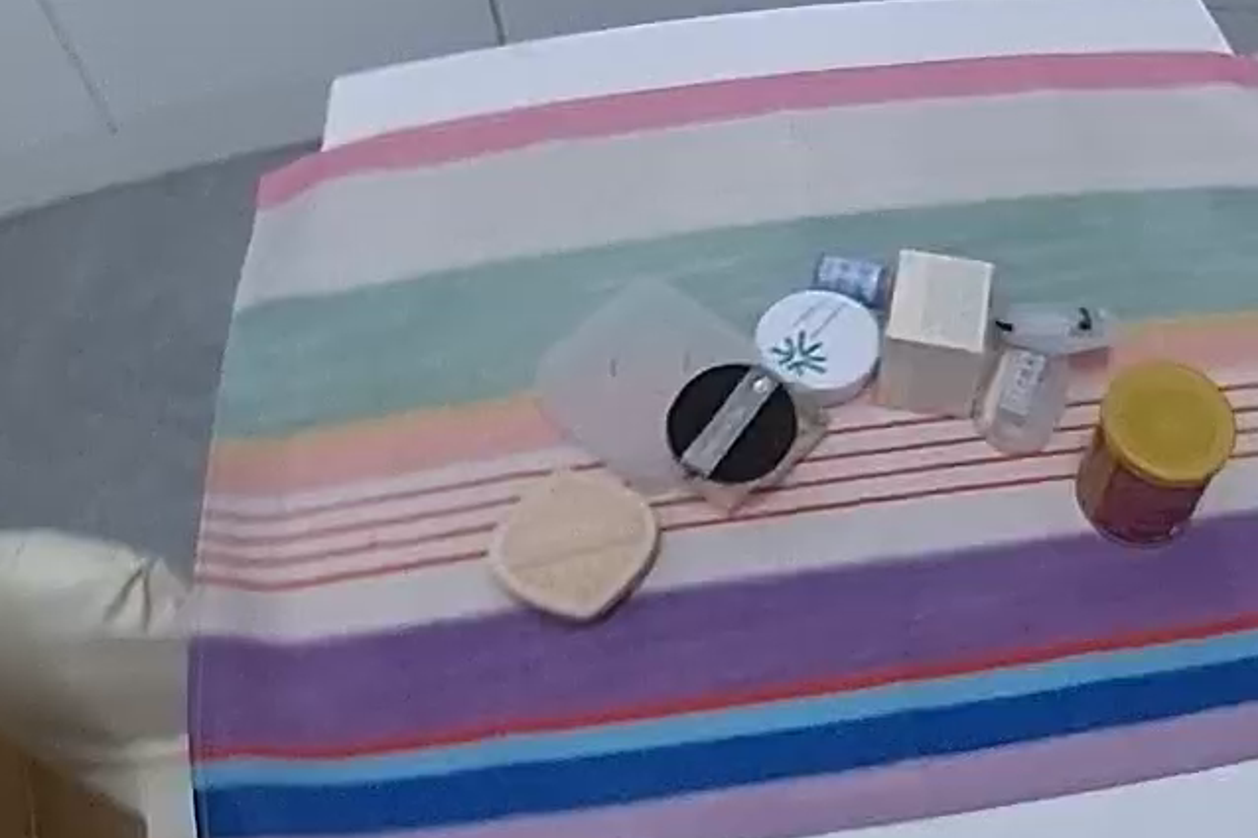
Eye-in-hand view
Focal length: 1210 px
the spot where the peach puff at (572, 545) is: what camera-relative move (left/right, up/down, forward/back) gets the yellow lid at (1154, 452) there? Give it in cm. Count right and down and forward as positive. -23.0, 3.5, 4.4
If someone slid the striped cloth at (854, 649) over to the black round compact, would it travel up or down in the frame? up
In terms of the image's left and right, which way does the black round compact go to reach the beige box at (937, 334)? right
